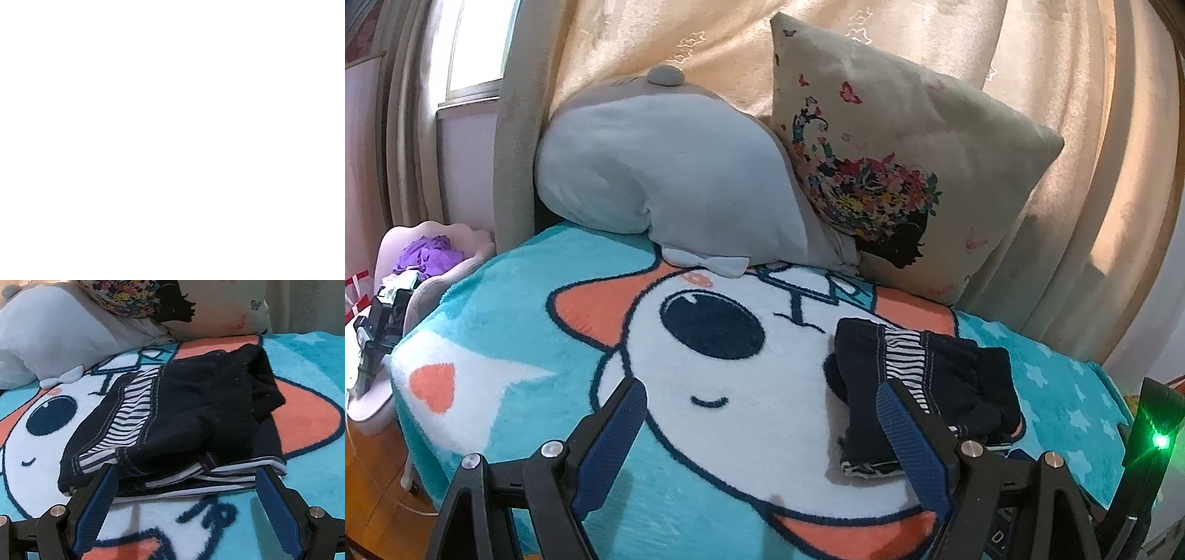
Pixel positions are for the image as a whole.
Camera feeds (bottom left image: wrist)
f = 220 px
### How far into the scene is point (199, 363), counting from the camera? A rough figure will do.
184mm.

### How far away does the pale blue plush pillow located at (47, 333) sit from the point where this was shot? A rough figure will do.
309mm.

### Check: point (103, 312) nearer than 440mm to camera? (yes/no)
Yes.

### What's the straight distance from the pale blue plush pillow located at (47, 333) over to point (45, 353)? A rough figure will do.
37mm.

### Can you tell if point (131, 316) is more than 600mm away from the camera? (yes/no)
No.

